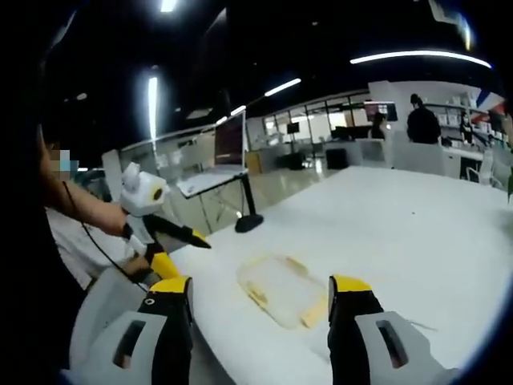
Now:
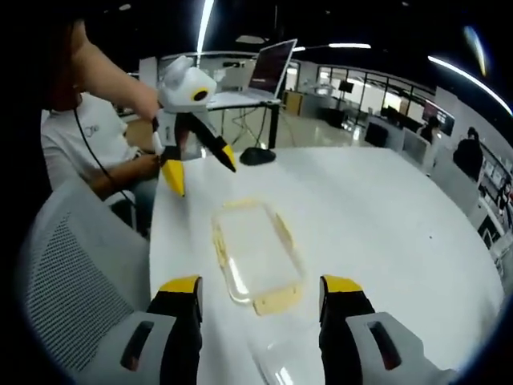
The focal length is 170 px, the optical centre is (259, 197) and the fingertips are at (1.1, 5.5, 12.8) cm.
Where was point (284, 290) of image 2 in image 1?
[318, 302]
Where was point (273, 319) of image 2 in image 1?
[321, 326]
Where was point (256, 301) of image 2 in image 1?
[302, 316]
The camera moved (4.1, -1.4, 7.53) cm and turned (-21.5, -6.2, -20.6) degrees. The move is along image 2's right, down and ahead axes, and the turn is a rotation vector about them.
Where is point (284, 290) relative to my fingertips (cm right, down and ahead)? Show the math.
In image 1: (318, 302)
Lens distortion: too large to triangulate
Depth by eye ~ 20.1 cm
Right of the camera ~ 3.4 cm
Down from the camera ~ 12.3 cm
From the fingertips = (right, down, depth) - fingertips = (3.4, 12.3, 20.1) - (1.1, 5.5, 12.8) = (2.3, 6.8, 7.3) cm
Between the fingers? no
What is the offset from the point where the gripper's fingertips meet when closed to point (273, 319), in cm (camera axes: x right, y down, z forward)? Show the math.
In image 1: (321, 326)
Lens distortion: too large to triangulate
Depth by eye ~ 16.9 cm
Right of the camera ~ 1.8 cm
Down from the camera ~ 14.9 cm
From the fingertips = (right, down, depth) - fingertips = (1.8, 14.9, 16.9) - (1.1, 5.5, 12.8) = (0.7, 9.4, 4.1) cm
Between the fingers? no
